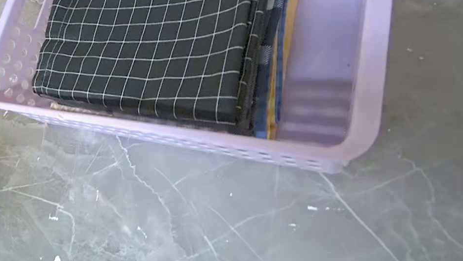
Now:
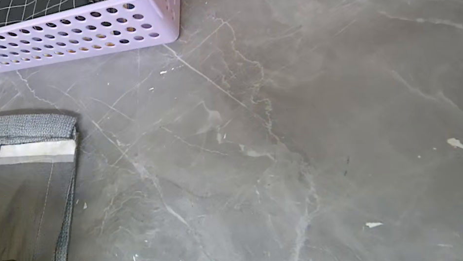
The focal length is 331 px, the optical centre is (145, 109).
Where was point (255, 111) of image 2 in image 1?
out of view
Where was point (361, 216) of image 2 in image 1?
out of view
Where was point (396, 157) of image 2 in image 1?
out of view
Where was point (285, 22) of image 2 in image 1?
out of view
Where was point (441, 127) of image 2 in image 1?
out of view
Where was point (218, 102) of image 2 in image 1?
out of view
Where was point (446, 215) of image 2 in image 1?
out of view
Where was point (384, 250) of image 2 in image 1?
out of view
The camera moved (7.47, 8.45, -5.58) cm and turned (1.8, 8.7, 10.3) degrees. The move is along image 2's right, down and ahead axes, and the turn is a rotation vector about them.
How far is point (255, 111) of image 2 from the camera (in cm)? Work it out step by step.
Match in image 1: out of view, so can't triangulate
Depth by eye ≈ 25.7 cm
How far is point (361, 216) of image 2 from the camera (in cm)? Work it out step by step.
Match in image 1: out of view, so can't triangulate
Depth by eye ≈ 21.1 cm
